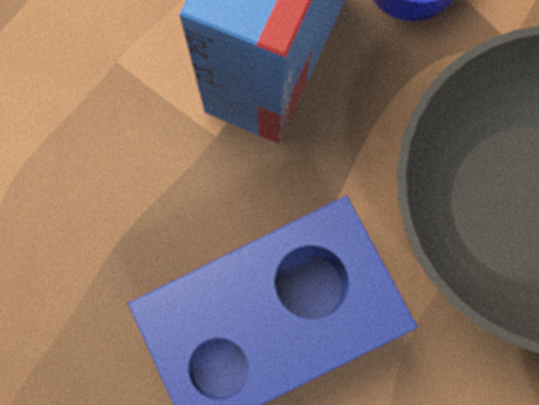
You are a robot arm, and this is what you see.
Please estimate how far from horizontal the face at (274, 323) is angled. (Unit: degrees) 0°
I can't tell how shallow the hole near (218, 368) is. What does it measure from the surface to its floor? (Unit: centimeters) 1.3 cm
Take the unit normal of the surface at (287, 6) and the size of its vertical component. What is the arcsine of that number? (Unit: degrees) 90°
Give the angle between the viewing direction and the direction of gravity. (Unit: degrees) 11°
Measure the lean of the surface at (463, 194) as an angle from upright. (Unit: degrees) 89°
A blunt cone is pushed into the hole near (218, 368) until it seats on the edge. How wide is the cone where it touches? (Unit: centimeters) 2.0 cm
